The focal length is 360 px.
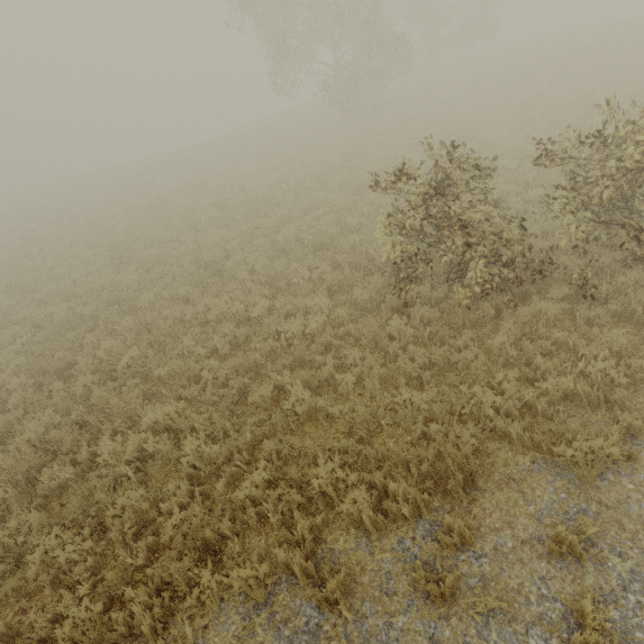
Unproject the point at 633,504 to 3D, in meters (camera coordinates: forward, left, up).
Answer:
(3.91, -3.29, -1.92)

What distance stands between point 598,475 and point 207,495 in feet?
16.7

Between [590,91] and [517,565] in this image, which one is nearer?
[517,565]

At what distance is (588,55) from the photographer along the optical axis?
69.1ft

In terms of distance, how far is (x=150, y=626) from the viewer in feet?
13.1

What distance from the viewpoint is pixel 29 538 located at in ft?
17.0

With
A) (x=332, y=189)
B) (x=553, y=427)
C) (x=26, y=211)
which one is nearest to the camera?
(x=553, y=427)

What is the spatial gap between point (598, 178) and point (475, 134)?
11003 mm

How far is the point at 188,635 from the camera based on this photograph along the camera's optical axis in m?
3.95

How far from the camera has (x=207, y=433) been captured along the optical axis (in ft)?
19.5

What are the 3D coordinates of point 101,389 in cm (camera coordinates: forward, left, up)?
(762, 474, -144)

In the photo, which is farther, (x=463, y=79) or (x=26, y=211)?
(x=26, y=211)

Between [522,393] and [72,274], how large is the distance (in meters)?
15.1

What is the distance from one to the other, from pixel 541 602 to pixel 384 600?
146 cm

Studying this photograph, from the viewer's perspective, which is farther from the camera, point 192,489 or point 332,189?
point 332,189

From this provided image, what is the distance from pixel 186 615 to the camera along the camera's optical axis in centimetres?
392

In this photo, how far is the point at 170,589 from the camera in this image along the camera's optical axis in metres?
4.09

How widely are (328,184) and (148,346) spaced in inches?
417

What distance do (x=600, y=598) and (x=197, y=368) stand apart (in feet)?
22.2

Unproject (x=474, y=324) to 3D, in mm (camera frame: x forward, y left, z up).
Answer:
(6619, -2771, -34)

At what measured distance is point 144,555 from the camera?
474 cm

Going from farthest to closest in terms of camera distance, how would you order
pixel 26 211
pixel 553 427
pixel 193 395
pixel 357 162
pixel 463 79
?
pixel 26 211, pixel 463 79, pixel 357 162, pixel 193 395, pixel 553 427

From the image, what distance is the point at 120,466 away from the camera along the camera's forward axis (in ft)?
19.4
